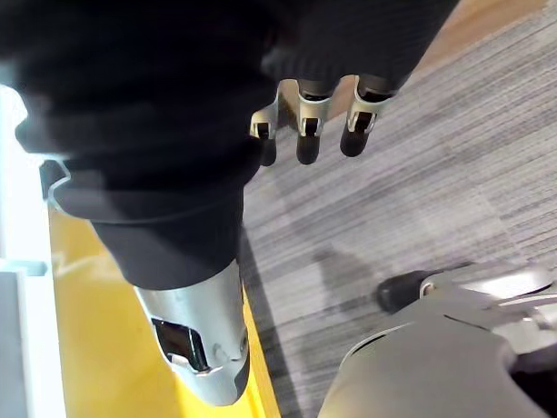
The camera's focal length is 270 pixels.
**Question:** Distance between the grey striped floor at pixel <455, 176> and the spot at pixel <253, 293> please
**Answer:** Roughly 49.7 cm

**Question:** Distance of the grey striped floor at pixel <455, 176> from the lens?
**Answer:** Roughly 56.0 cm

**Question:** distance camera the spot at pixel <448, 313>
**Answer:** Roughly 16.2 cm

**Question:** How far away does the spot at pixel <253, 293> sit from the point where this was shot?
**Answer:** Roughly 66.0 cm

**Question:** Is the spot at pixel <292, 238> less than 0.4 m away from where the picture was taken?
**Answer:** No

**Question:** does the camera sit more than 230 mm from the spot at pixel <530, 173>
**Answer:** Yes

